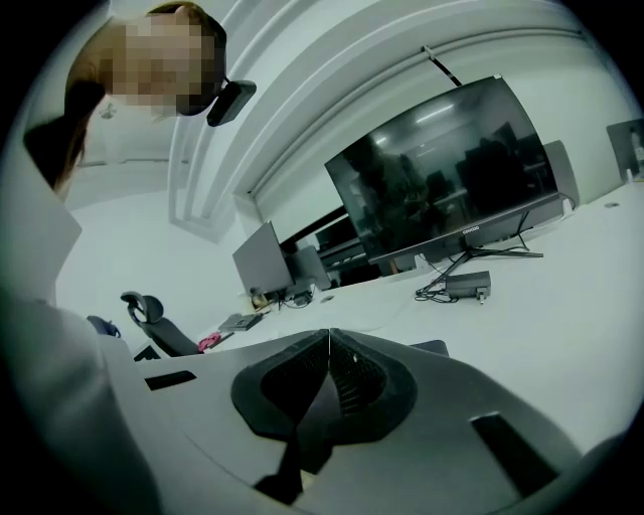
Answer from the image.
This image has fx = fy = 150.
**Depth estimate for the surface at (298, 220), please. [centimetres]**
approx. 111.7 centimetres

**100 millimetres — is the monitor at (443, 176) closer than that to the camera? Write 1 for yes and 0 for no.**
0

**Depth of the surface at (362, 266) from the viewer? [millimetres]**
approx. 1005 millimetres

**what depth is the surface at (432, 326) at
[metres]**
approx. 0.233 metres

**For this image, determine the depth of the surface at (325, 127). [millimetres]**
approx. 795 millimetres

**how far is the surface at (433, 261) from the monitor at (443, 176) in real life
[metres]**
approx. 0.287 metres

